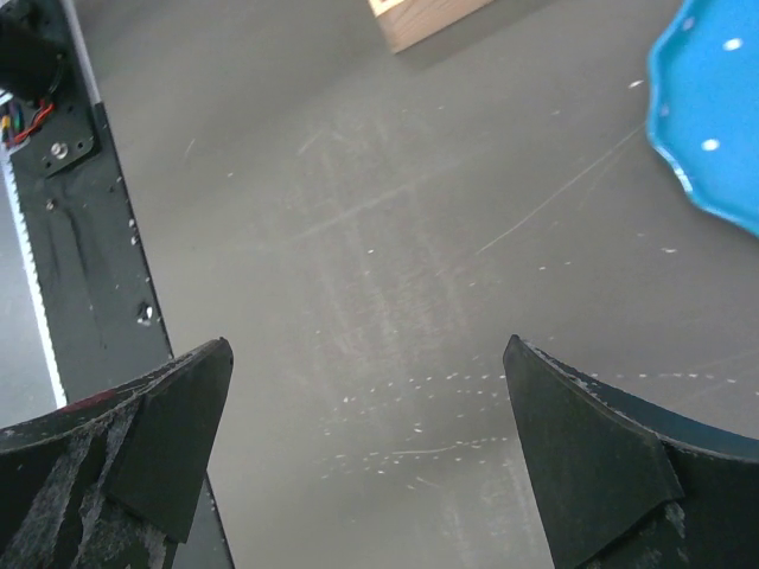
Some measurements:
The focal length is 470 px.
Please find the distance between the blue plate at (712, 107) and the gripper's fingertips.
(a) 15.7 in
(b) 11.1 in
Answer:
b
